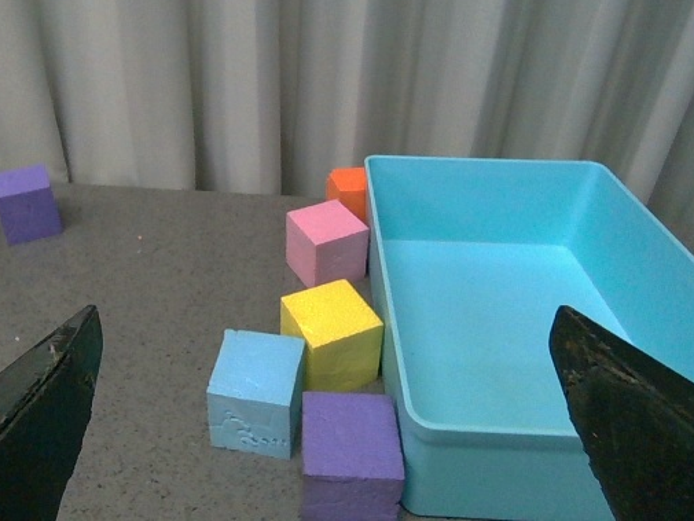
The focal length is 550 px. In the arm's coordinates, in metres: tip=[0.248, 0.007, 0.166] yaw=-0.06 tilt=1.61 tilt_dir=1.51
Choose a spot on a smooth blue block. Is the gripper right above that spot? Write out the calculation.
Smooth blue block: pixel (256, 386)
Spot straight below the gripper: below the picture
Offset right in the picture: about -0.022 m
Offset up in the picture: about 0.187 m
Picture right, in the arm's axes = (cos(yaw), sin(yaw)) = (cos(-0.06), sin(-0.06)) = (0.998, -0.060)
Picture up, in the arm's axes = (-sin(yaw), cos(yaw)) = (0.060, 0.998)
Move = offset right * picture right + offset up * picture up = -0.022 * (0.998, -0.060) + 0.187 * (0.060, 0.998) = (-0.011, 0.188) m
Goal = tip + move = (0.248, 0.007) + (-0.011, 0.188) = (0.237, 0.195) m
Distance to move = sqrt((-0.011)^2 + 0.188^2) = 0.188 m
Lined up (within 0.02 m)? 0.188 >= 0.02, so no
